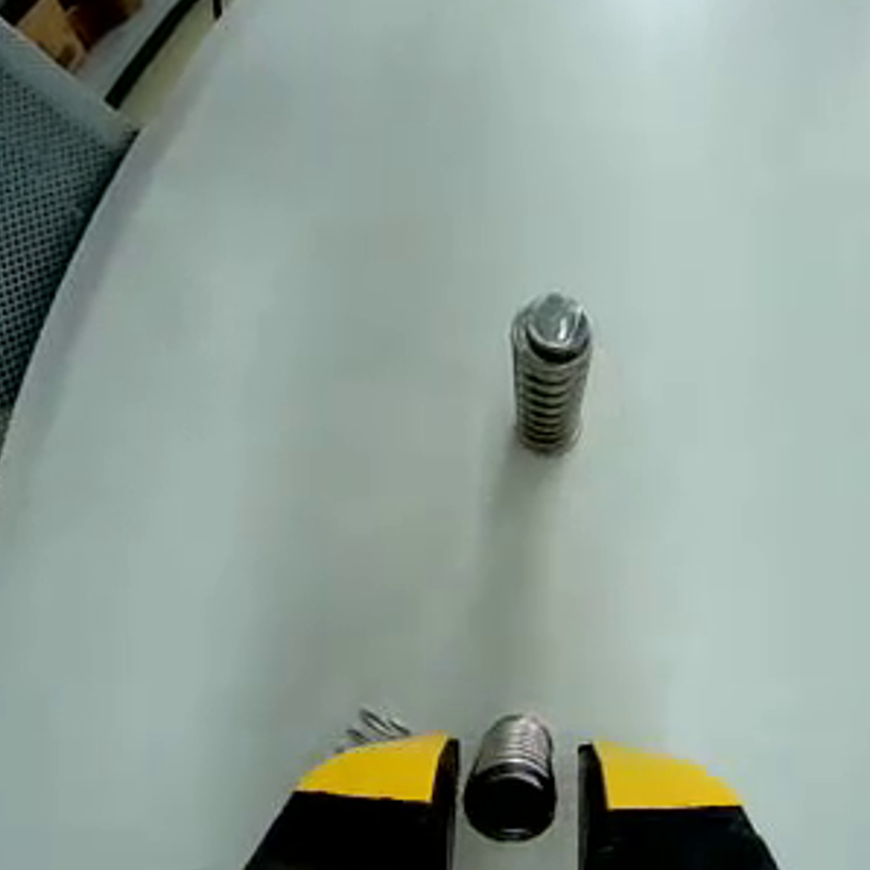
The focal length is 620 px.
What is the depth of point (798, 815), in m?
0.131
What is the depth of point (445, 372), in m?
0.172
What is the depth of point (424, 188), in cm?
19.3
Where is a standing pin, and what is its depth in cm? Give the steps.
Pixel: (553, 372)
Endpoints: (515, 373), (588, 373)
Size in pixels = 588 - 515 = 73 px
True size: about 1.4 cm
Distance from the camera = focal length * true size / size in pixels = 620 * 1.4 / 73 = 11.9 cm
